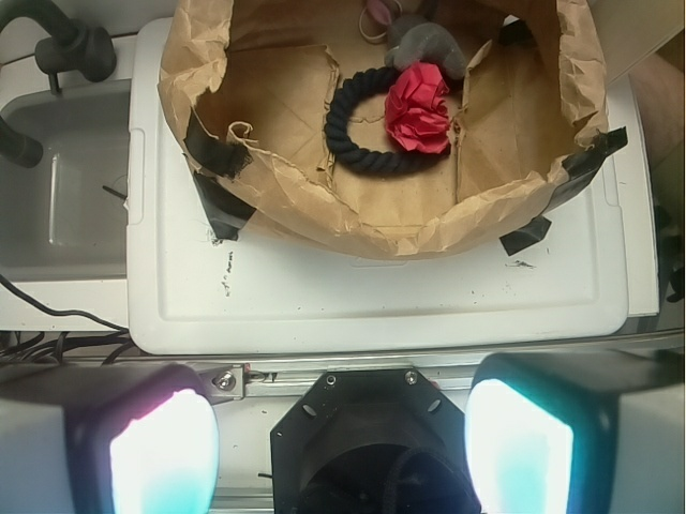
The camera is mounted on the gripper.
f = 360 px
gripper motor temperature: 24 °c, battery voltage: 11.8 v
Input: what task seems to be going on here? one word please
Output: picking
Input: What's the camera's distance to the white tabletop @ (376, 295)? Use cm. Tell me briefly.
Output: Looks like 28.4 cm.
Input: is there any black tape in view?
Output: yes, there are pieces of black tape on the outside of the bag.
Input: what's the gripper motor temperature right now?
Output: 24 °c
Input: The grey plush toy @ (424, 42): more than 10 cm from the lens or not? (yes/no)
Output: Yes
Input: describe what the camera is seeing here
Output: an open brown paper bag sits on a white surface, with a dark rope ring, a crumpled red piece and a soft grey item inside. a grey sink with a dark faucet is off to the left. the gripper's two glowing fingers and a black mount show along the bottom.
